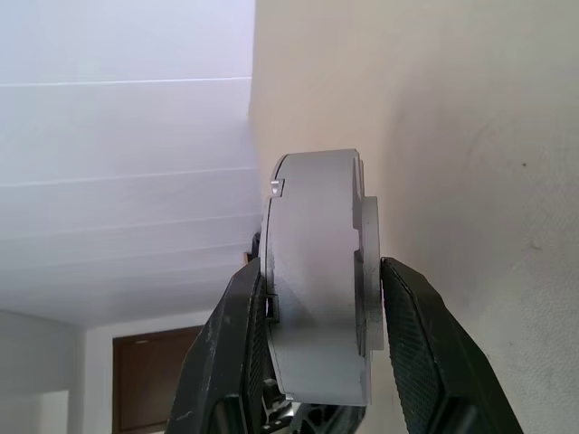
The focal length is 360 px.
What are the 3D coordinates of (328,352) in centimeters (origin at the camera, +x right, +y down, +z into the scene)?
(1.1, 3.4, 8.7)

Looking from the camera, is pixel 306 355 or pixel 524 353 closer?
pixel 306 355

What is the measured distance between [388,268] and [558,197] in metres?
0.056

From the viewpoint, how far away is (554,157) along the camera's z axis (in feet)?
0.331

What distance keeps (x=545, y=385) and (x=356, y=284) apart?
0.257 ft

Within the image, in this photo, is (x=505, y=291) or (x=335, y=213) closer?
(x=335, y=213)

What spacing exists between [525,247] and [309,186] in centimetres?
7.4

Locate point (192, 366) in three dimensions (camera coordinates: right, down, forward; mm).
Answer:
(-17, 28, 65)

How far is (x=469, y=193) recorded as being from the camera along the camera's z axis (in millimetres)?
133

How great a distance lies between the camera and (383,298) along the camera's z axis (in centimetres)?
9.1

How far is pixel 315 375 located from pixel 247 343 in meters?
0.033

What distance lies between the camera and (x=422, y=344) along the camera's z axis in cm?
6.9

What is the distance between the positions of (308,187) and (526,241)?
7.4 centimetres

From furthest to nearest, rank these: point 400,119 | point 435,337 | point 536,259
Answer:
1. point 400,119
2. point 536,259
3. point 435,337

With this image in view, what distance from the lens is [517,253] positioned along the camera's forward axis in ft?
0.378

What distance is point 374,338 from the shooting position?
91 millimetres

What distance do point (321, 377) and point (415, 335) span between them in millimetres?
31

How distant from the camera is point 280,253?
0.290 feet

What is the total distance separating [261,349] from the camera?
0.076 metres

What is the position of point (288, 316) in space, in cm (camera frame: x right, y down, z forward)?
(0.1, 2.4, 8.6)

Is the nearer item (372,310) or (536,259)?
(372,310)

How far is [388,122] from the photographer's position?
0.614 ft

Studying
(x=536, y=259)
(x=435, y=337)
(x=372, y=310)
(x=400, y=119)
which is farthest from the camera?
(x=400, y=119)
